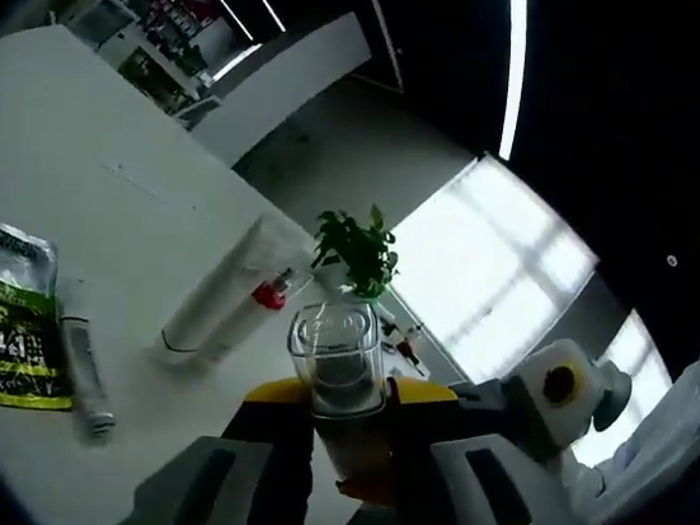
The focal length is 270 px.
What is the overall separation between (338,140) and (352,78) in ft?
4.612

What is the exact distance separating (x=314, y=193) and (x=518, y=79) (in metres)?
2.433

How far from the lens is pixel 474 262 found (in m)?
2.381

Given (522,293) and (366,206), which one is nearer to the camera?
(522,293)

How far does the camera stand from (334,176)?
3.032 m

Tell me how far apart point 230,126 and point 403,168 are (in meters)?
1.968

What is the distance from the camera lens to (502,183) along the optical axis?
97.61 inches

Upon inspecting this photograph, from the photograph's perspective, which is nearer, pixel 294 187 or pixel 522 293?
pixel 522 293

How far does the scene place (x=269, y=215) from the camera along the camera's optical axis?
1.100 meters

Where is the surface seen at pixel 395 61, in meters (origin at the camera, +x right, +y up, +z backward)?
(0.537, 2.357, -2.496)

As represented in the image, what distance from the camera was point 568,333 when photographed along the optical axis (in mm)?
1827

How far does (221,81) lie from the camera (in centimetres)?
227.9

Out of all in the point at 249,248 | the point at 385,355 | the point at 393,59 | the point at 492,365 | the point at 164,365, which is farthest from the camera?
the point at 393,59

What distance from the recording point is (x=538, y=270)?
2.137 m

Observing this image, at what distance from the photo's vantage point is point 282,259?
220 millimetres

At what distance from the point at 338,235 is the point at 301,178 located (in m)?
2.388

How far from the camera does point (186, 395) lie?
20.3 centimetres

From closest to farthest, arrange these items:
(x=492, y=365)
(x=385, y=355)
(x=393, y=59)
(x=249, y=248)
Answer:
1. (x=249, y=248)
2. (x=385, y=355)
3. (x=492, y=365)
4. (x=393, y=59)

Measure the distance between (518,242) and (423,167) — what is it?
4.269 ft

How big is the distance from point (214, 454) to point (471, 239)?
270.7 centimetres

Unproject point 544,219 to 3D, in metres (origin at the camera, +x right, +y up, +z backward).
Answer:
(2.002, 0.430, -2.224)

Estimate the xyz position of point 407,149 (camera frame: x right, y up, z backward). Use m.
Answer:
(0.661, 1.305, -2.877)

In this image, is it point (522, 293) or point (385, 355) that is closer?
point (385, 355)
